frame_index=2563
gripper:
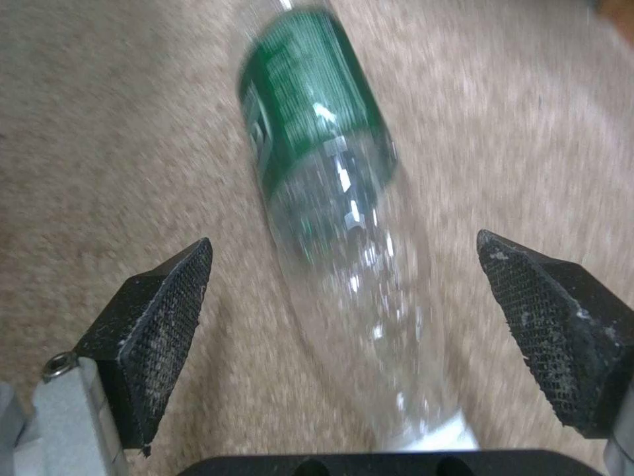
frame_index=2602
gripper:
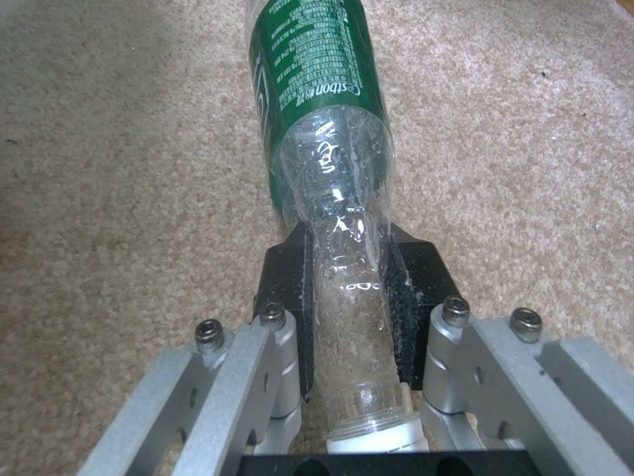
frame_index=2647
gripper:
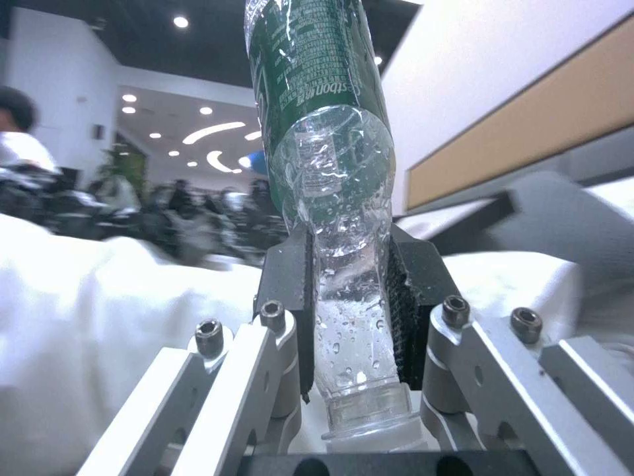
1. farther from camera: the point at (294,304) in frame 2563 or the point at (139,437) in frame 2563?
point at (294,304) in frame 2563
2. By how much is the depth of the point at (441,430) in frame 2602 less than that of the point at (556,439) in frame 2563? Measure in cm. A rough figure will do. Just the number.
7
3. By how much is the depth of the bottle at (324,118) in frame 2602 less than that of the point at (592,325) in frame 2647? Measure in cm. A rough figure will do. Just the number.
41
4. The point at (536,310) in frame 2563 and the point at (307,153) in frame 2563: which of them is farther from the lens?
point at (307,153) in frame 2563
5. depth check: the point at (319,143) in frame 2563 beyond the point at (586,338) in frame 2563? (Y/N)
Y
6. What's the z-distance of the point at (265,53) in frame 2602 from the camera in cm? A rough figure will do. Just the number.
13
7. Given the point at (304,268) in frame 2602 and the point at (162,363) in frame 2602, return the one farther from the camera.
point at (304,268) in frame 2602
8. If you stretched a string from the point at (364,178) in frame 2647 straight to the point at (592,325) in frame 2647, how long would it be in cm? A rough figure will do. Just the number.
62
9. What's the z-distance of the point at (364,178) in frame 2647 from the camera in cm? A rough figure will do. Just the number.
11
